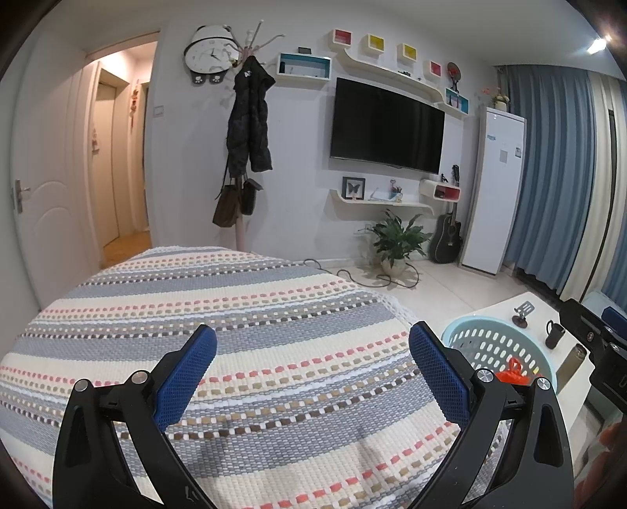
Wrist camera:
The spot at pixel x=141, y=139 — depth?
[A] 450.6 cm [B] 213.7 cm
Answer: [B] 213.7 cm
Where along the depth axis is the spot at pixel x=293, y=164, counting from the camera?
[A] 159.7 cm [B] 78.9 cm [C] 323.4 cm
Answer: [A] 159.7 cm
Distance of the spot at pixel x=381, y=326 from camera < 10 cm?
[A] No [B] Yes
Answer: [A] No
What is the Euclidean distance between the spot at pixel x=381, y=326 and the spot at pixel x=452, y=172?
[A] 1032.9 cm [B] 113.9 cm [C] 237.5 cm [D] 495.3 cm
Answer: [C] 237.5 cm
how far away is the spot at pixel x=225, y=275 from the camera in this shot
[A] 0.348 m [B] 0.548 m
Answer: [A] 0.348 m
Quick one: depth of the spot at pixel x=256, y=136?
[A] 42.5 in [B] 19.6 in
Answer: [A] 42.5 in
